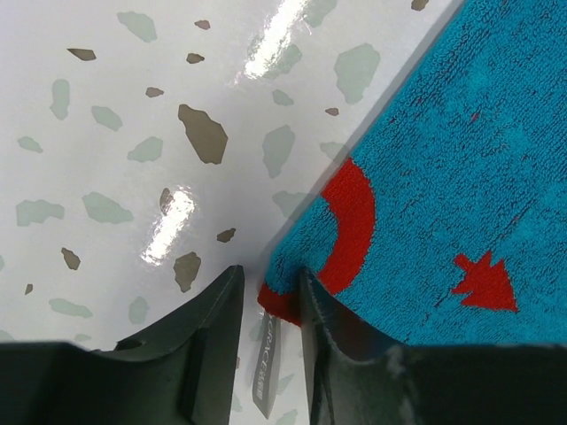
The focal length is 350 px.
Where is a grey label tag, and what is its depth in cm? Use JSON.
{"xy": [264, 387], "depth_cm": 17.2}
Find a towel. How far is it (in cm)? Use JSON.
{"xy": [434, 234], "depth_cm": 14.8}
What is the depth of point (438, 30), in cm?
13.0
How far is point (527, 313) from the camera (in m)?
0.16
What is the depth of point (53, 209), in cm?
13.7
